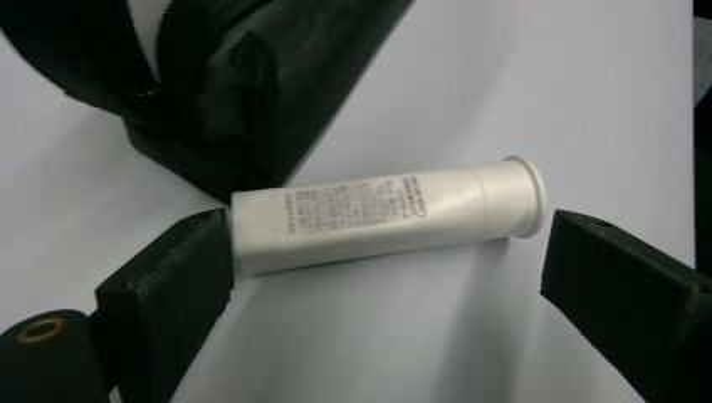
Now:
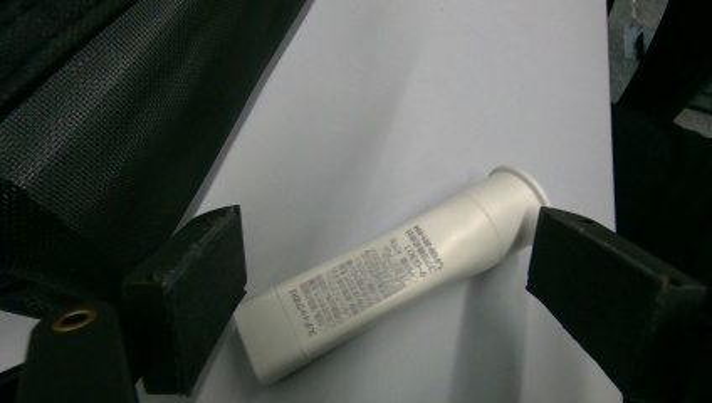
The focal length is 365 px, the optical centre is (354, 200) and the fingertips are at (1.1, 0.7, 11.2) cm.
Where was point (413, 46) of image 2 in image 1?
[508, 41]
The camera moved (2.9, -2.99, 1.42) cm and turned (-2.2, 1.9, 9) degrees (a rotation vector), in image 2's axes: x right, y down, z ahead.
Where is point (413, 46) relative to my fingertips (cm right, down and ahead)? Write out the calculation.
In image 1: (508, 41)
Lens distortion: small
Corrected for the turn = (508, 41) rotated by (2.2, -1.9, -9) degrees = (469, 5)
Disparity in x = 469 - 413 = 56 px
Pixels from centre = 469 - 354 = 115 px
Depth = (focal length × move right - pixels from centre × move ahead) / disparity = (365 × 2.9 - 115 × 1.42) / 56 = (1058.5 - 163.3) / 56 = 895.2 / 56 = 16.0 cm
Right of the camera = (x - centre x) × depth / focal length = (413 - 354) × 16.0 / 365 = 2.6 cm
Down from the camera = (y - centre y) × depth / focal length = (46 - 200) × 16.0 / 365 = -6.8 cm
Offset = (right, down, depth) - fingertips = (2.6, -6.8, 16.0) - (1.1, 0.7, 11.2) = (1.5, -7.5, 4.8) cm
Between the fingers? no
